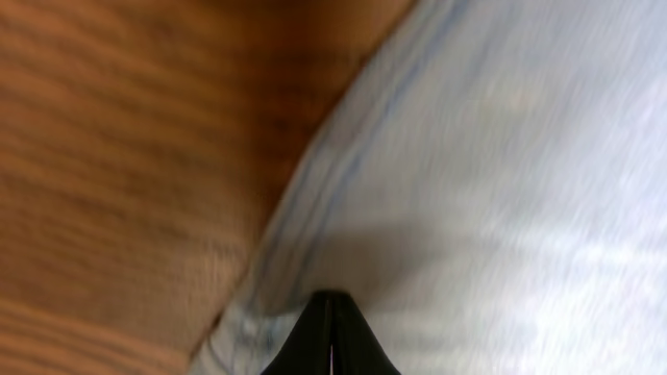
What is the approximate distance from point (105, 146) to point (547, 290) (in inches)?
4.76

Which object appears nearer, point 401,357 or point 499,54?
point 499,54

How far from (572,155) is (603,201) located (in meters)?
0.016

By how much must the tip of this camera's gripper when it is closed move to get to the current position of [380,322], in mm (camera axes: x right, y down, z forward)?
(14, 5, 2)

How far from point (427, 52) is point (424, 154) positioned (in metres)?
0.023

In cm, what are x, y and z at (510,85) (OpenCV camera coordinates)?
(3.8, -2.3, 7.4)

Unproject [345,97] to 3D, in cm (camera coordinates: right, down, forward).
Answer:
(0.2, -2.1, 7.7)

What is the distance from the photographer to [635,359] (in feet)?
0.333

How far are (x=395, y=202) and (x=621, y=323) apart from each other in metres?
0.078

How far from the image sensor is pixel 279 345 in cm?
9.9

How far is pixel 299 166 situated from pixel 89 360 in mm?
91

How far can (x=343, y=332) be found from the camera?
2.70 inches

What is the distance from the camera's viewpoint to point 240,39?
2.87 inches

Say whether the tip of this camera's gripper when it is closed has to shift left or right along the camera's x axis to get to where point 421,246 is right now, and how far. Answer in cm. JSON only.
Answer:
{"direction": "right", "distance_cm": 2.3}

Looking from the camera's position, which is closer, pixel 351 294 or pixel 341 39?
pixel 341 39

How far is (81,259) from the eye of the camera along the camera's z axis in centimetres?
9.1

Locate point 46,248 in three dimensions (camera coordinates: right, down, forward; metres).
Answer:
(-0.078, 0.016, 0.090)

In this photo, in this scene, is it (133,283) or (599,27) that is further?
(133,283)

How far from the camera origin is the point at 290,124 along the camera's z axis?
3.10 inches

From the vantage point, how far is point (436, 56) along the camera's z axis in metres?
0.073

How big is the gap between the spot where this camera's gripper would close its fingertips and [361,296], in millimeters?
9

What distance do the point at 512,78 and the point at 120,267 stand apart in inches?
4.30

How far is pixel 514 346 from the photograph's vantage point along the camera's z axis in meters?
0.099

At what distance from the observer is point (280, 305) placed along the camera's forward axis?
95mm
